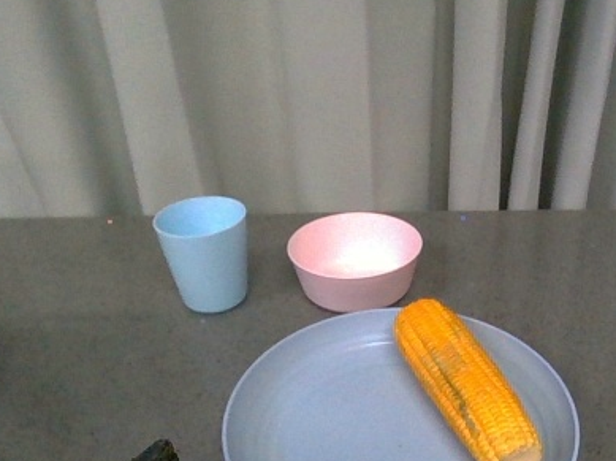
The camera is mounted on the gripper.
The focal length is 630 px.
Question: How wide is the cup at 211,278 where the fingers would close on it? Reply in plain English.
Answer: The cup at 211,278: about 65 mm.

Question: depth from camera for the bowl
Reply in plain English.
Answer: The camera is 608 mm from the bowl.

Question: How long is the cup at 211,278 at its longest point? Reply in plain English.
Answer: I'd guess 101 mm.

